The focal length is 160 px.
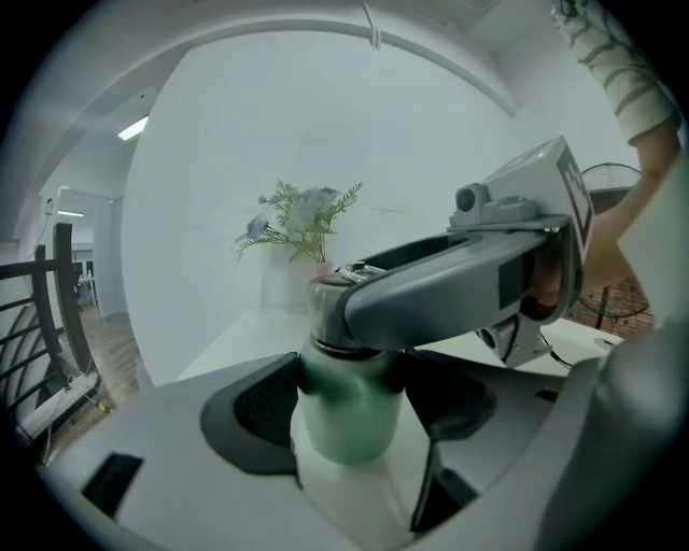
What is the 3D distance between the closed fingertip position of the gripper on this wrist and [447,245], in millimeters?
110

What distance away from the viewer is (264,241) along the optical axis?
1.015 feet

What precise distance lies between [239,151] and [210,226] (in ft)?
0.803

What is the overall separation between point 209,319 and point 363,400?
1.771 ft

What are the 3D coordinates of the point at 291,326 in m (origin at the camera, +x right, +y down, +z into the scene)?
(-0.121, 0.113, 0.336)

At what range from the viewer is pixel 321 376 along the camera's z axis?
0.091 meters

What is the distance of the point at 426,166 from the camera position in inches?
19.26

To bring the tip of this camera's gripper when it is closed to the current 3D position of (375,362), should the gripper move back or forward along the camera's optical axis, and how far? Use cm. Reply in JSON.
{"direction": "back", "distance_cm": 2.1}

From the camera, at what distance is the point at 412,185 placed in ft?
1.595

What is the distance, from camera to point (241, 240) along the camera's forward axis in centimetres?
30.9

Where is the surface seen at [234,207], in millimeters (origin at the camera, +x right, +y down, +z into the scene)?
(-319, -194, 388)

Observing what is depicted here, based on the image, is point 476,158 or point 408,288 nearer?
point 408,288

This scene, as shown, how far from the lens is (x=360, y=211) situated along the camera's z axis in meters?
0.463

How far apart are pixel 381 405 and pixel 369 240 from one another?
1.427ft

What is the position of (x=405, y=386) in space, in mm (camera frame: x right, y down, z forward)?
(43, 83, 102)

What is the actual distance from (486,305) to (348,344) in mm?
69

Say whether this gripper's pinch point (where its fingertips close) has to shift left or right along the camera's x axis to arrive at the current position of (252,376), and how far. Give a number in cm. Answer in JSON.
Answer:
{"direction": "left", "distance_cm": 5.6}

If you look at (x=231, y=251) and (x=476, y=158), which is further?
(x=476, y=158)

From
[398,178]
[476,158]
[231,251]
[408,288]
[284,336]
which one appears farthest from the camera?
[476,158]

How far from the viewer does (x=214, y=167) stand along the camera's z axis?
0.356 meters

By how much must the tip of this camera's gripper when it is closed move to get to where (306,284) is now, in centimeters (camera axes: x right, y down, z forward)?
(-12.3, -2.6, 34.5)

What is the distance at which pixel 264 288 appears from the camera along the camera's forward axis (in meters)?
0.432

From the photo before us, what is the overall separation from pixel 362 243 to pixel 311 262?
170 mm

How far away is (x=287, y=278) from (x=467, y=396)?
44.9 centimetres

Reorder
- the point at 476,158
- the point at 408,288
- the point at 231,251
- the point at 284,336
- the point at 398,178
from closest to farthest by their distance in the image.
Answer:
the point at 408,288 < the point at 284,336 < the point at 231,251 < the point at 398,178 < the point at 476,158

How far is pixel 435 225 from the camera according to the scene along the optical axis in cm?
52.1

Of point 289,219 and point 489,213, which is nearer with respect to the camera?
point 489,213
